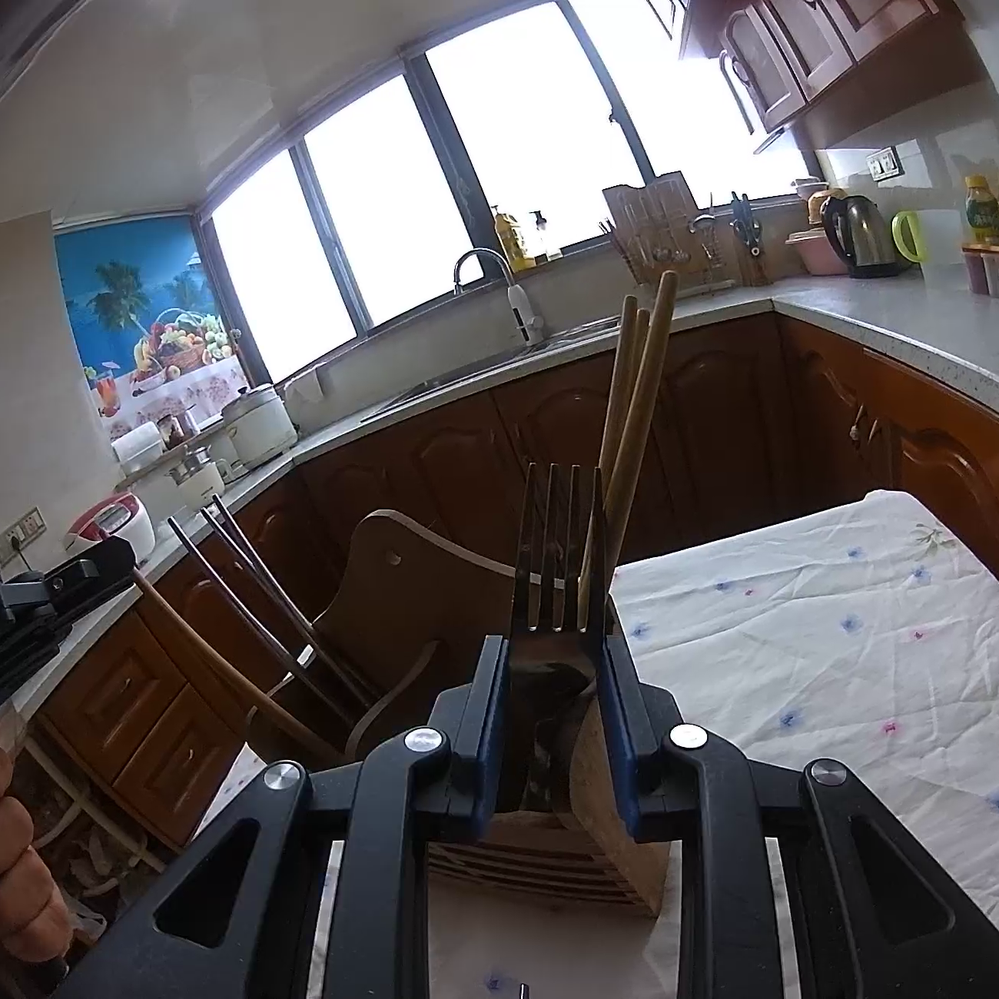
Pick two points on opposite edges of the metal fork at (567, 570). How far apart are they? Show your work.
Actual span ≈ 2.3 cm
Opposite edges: (515, 567), (604, 573)
Span in the image = sqrt((604 - 515)^2 + (573 - 567)^2) = 89 px
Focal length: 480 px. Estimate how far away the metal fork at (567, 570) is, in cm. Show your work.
Distance from the camera = focal length * actual span / span in the image = 480 * 2.3 / 89 = 12.4 cm
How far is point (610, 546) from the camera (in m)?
0.12
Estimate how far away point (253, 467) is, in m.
1.57
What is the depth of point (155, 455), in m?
1.27
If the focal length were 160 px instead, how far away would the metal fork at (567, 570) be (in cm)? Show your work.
Distance from the camera = focal length * actual span / span in the image = 160 * 2.3 / 89 = 4.1 cm
